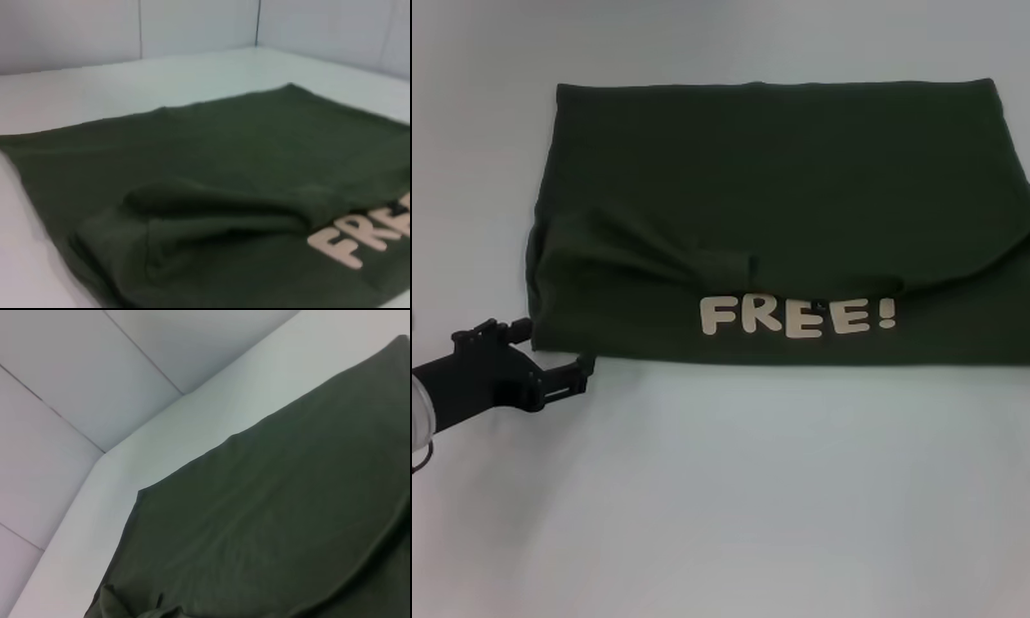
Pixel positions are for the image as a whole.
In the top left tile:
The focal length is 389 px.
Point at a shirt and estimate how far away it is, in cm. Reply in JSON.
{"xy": [225, 147], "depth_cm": 48.8}
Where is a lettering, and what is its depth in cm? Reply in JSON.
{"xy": [359, 236], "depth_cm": 33.0}
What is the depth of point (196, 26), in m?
0.962
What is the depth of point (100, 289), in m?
0.269
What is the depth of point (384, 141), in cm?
51.0
